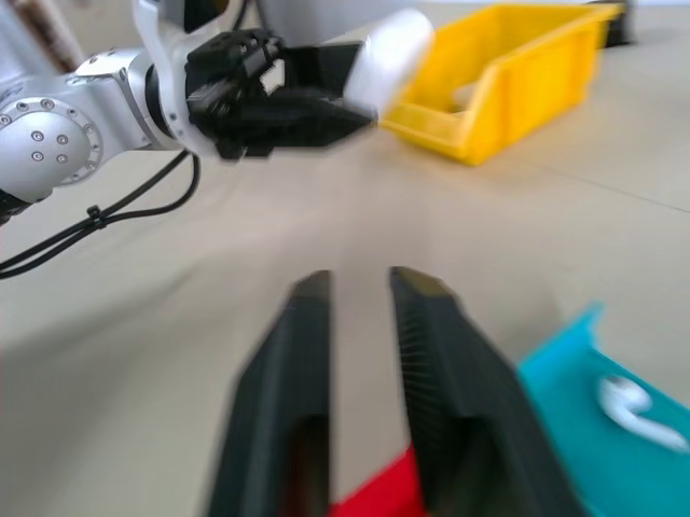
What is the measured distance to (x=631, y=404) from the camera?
178mm

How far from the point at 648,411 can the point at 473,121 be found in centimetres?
23.1

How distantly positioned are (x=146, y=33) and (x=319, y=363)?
0.748 ft

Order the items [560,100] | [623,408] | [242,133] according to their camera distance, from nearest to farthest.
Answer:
[623,408], [242,133], [560,100]

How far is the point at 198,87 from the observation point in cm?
24.0

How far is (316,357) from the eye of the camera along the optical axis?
0.066 metres

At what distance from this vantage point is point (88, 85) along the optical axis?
0.249 metres

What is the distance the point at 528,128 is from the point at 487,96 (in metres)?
0.077

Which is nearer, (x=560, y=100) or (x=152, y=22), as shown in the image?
(x=152, y=22)

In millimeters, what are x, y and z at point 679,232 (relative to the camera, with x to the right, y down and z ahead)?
(212, -17, 262)

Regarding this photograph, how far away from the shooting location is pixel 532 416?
0.060 metres

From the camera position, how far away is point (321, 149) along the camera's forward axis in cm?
23.9

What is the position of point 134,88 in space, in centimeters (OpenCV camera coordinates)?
(-12.1, -10.2, 25.3)

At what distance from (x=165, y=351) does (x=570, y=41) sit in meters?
0.399

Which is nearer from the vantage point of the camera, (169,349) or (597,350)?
(597,350)

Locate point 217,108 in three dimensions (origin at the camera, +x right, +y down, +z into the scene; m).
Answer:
(-0.066, -0.083, 0.234)

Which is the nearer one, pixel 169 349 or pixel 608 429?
pixel 608 429

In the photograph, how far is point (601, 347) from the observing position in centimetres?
21.1

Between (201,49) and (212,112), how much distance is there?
0.122 ft

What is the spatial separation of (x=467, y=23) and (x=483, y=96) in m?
0.148

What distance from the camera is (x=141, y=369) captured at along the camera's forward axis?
283mm

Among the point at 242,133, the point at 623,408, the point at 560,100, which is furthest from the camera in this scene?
the point at 560,100

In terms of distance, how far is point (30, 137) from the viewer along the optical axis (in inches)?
9.56
